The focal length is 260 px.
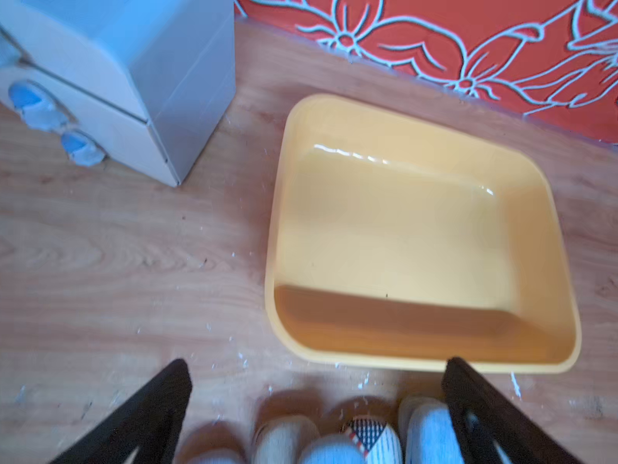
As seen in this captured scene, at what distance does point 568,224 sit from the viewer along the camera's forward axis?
0.429 m

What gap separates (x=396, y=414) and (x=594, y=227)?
1.562ft

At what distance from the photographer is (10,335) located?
0.727ft

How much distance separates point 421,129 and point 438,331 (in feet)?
0.754

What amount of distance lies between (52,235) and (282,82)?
0.302 m

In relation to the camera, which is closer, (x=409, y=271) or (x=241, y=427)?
(x=241, y=427)

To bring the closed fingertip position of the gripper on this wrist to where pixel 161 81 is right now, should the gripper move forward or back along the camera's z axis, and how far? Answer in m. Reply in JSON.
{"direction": "forward", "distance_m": 0.077}

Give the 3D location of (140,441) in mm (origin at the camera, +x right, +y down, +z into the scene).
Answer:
(-48, 55, 76)

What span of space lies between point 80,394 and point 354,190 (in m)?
0.328

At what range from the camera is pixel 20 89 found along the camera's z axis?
17.8 cm

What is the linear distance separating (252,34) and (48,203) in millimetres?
311

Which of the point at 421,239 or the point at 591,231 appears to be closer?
the point at 421,239

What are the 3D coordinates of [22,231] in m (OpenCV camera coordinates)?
(-0.261, -0.001, 0.241)

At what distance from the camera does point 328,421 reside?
26.5cm

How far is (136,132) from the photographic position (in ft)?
0.638

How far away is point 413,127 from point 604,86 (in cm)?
43.3

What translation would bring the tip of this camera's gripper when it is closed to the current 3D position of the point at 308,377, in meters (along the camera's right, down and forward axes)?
(-0.002, 0.092, 0.173)

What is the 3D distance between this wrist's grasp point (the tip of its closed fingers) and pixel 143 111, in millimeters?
182

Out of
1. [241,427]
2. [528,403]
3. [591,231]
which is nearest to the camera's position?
[241,427]

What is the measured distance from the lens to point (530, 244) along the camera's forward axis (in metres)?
0.347

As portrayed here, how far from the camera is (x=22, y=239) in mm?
240

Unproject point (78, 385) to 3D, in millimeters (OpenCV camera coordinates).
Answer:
(-193, 121, 225)

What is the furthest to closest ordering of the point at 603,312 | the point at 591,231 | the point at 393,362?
1. the point at 591,231
2. the point at 603,312
3. the point at 393,362

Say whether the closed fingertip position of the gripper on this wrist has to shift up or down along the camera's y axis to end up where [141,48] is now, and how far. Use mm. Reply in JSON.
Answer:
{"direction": "up", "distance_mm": 144}

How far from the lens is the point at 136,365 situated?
23.8 centimetres

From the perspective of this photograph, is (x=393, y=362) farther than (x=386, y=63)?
No

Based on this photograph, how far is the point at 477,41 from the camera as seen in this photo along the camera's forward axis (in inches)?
15.40
